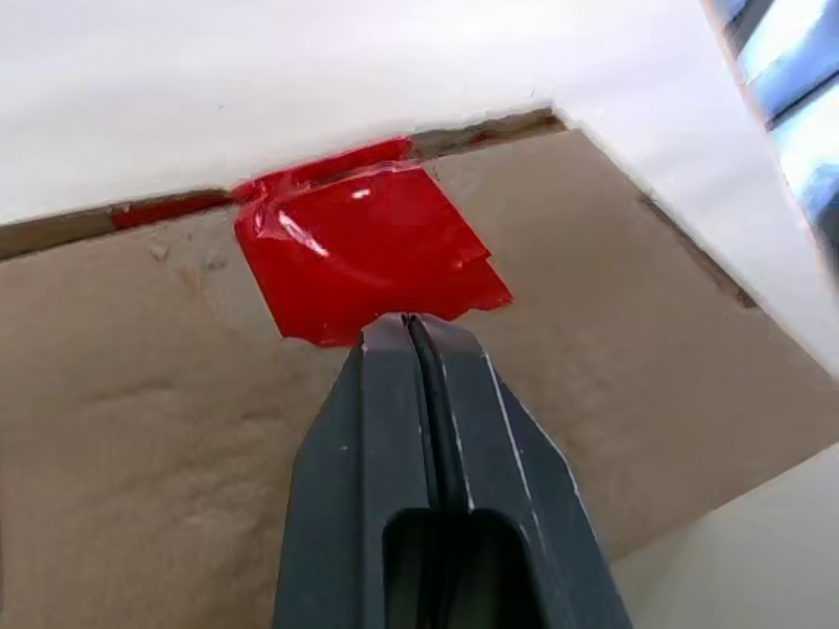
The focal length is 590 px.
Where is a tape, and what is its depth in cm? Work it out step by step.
Position in the image: (364, 248)
Edges: (254, 276), (464, 218)
Span in pixels = √((464 - 254)² + (276 - 218)²) = 218 px
Real span ≈ 4.7 cm
Distance = focal length × real span / span in pixels = 590 × 4.7 / 218 = 12.7 cm
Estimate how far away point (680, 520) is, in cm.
9.0
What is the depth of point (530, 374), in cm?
10.4
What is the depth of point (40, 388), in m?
0.10
